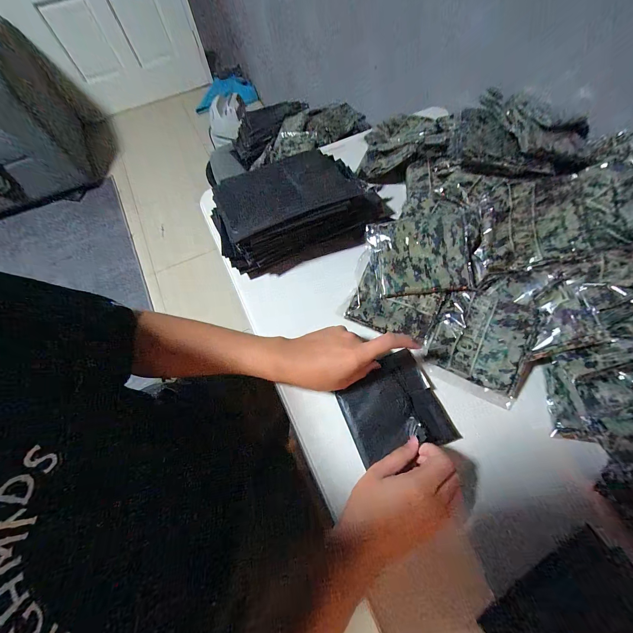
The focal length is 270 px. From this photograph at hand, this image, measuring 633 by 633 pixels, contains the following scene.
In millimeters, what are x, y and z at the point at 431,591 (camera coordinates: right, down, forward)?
(124, 296, 294)

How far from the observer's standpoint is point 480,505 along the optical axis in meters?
0.32

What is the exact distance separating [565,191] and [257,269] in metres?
0.46

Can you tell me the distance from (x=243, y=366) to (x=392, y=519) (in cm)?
23.2

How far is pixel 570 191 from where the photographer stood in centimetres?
37.5

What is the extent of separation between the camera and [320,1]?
0.50 m

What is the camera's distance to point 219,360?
1.149 feet

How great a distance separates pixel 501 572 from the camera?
0.975ft

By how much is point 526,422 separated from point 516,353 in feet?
0.30

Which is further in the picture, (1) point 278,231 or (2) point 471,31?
(2) point 471,31

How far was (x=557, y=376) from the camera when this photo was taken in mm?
372

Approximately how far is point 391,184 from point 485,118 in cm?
17.1

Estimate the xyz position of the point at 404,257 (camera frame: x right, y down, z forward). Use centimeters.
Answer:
(13.7, -9.1, 42.5)

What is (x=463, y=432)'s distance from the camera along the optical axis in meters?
0.36

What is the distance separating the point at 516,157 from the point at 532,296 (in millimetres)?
197

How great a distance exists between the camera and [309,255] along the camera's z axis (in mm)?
470

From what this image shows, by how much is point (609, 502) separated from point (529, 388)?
0.450 ft

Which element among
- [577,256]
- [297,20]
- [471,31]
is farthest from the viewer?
[471,31]

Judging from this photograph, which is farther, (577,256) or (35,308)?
(577,256)

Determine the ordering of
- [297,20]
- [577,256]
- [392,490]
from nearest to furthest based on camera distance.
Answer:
[392,490], [577,256], [297,20]

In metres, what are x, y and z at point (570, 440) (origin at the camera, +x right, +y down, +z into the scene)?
(0.321, 0.157, 0.345)

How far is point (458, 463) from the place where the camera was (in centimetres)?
34.4

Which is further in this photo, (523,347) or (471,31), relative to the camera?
(471,31)
